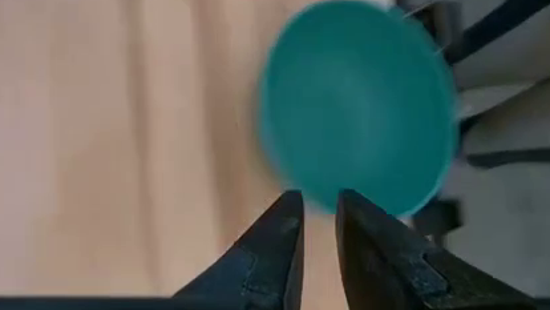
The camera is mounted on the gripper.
**Relative to the TCP, is the teal bowl at pixel (358, 100) off to the right? Reply YES or NO.**
YES

**how far ahead along the gripper direction is the teal bowl at pixel (358, 100)
Use inches.**
about 9.2 inches

